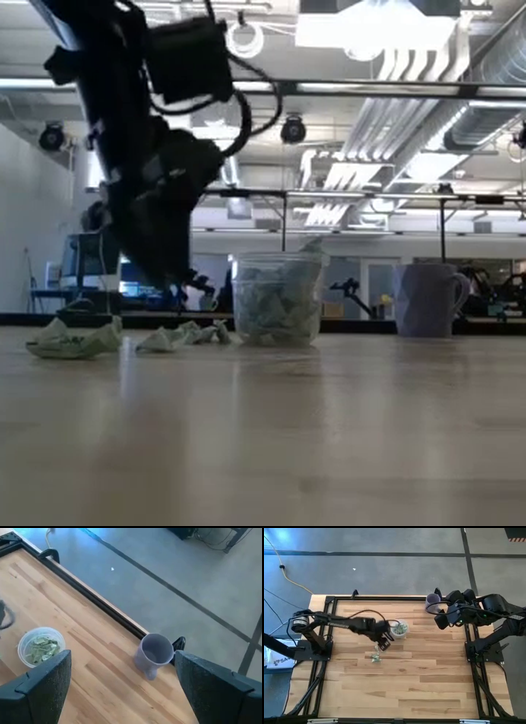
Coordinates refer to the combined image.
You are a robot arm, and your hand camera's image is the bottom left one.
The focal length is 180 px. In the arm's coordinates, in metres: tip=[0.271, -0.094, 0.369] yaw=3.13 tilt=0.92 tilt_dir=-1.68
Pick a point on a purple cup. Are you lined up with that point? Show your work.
Purple cup: pixel (153, 654)
Going straight down, the gripper lands at: (95, 715)
Gap right in the image ≈ 0.158 m
Gap up in the image ≈ 0.157 m
Image right, in the arm's axes = (cos(yaw), sin(yaw)) = (cos(3.13), sin(3.13)) = (-1.000, 0.012)
Image up, in the arm's axes = (-sin(yaw), cos(yaw)) = (-0.012, -1.000)
Move = gap right · image right + gap up · image up = 0.158 · (-1.000, 0.012) + 0.157 · (-0.012, -1.000) = (-0.160, -0.155) m
New position = tip + move = (0.271, -0.094) + (-0.160, -0.155) = (0.111, -0.249) m
Length of the move = √((-0.160)² + (-0.155)²) = 0.223 m
Lined up (within 0.02 m)? 0.223 ≥ 0.02, so no
